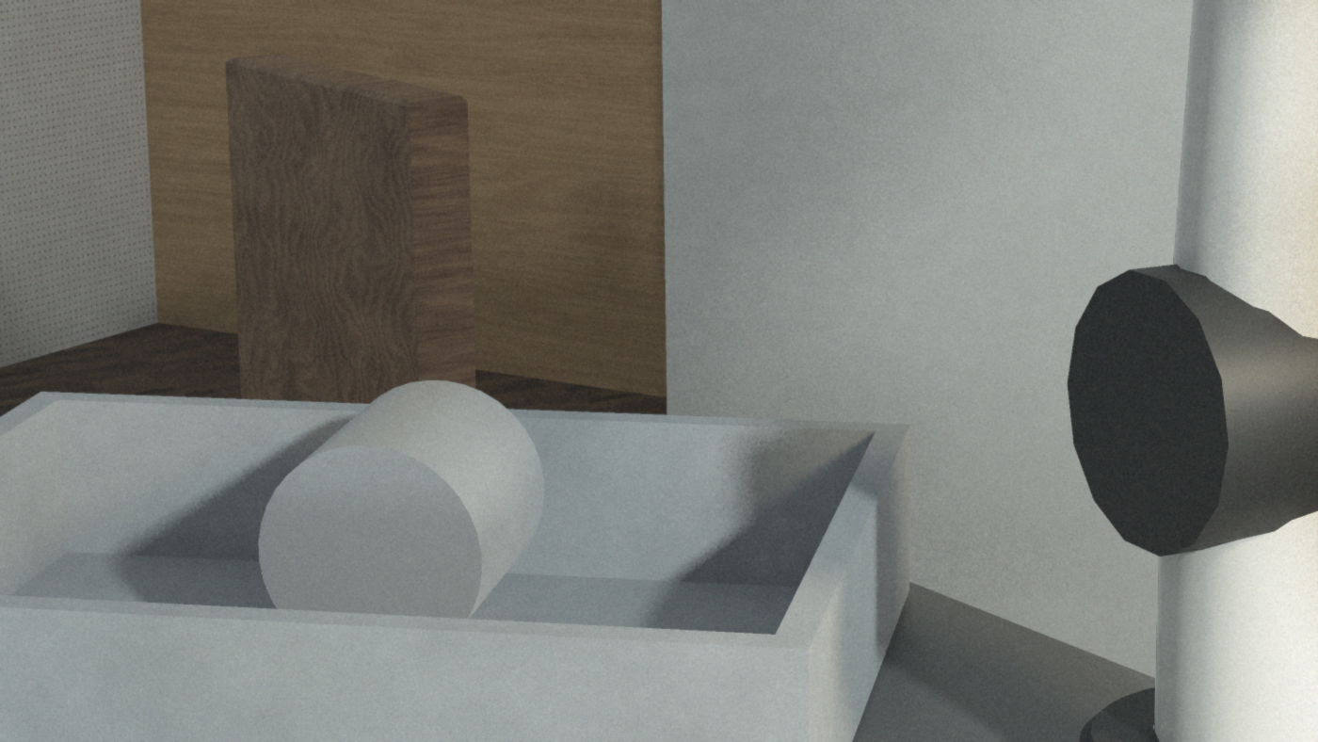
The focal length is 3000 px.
The distance from the camera to the spot at (x=791, y=545) is 1.31 metres.
The real-world distance between the spot at (x=690, y=427) and the spot at (x=879, y=474) is approximately 0.11 metres.
distance from the mug at (x=406, y=508) to the spot at (x=444, y=447) is roughly 0.03 metres
The distance between the lens and the mug at (x=406, y=508) is 1.16 metres.
Weighing the spot at (x=444, y=447) against the spot at (x=1294, y=737) for camera distance, the nearer is the spot at (x=1294, y=737).
Looking through the camera, the spot at (x=1079, y=689) is about 1.20 metres away.
From the look of it, the spot at (x=690, y=427) is 1.30 metres from the camera.
